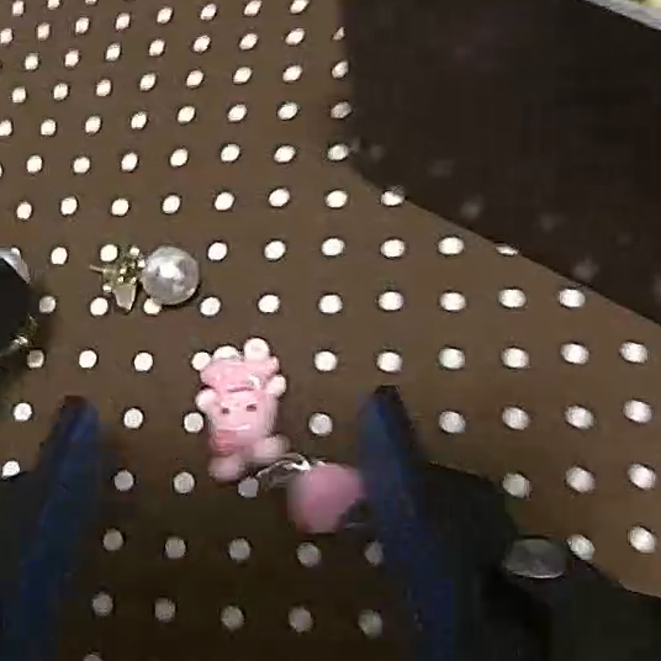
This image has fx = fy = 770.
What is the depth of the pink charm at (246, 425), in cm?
14.6
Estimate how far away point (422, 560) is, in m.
0.08
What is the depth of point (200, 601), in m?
0.12
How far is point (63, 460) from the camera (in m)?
0.10
